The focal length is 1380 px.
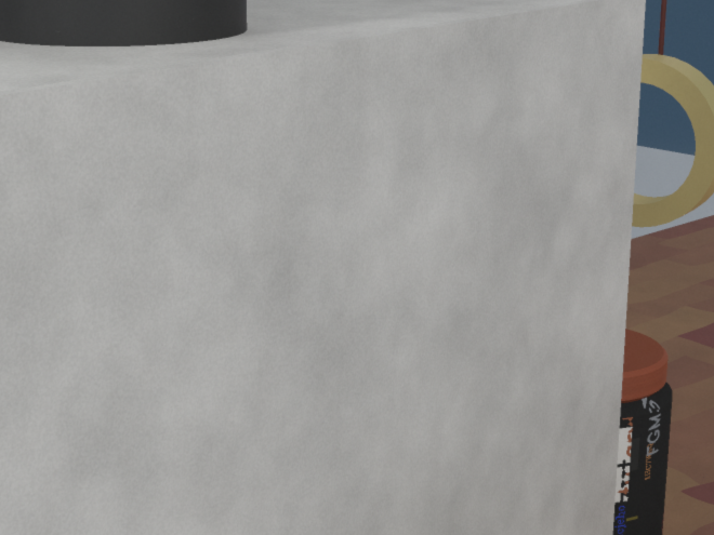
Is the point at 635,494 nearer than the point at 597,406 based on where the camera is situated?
No

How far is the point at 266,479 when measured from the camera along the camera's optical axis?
1.258 ft

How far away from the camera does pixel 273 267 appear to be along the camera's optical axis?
370mm

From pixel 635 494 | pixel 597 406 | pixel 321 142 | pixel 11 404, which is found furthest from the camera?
pixel 635 494

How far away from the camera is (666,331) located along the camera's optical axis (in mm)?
1099

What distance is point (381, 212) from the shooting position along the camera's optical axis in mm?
407

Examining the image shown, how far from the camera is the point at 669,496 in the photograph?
2.655 ft

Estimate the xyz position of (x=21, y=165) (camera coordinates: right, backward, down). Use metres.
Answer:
(-0.072, -0.293, -0.022)

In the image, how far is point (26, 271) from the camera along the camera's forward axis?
29.9 centimetres

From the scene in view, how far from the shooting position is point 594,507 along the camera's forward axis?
22.56 inches

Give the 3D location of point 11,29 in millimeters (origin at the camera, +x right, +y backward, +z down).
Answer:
(-93, -370, -64)

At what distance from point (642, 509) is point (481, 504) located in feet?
0.56

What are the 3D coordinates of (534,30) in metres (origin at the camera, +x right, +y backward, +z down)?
(0.060, -0.464, -0.080)

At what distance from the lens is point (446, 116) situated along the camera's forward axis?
16.84 inches

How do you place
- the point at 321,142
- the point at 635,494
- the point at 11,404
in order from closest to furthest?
the point at 11,404, the point at 321,142, the point at 635,494

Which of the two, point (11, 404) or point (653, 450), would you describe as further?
point (653, 450)

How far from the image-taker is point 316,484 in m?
0.40

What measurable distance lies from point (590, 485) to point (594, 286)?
0.09 metres

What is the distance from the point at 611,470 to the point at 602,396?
4.0cm

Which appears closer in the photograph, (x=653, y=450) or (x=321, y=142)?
(x=321, y=142)

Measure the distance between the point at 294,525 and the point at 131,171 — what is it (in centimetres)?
12.9

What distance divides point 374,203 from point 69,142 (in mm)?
122

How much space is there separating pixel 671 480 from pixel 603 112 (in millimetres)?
378
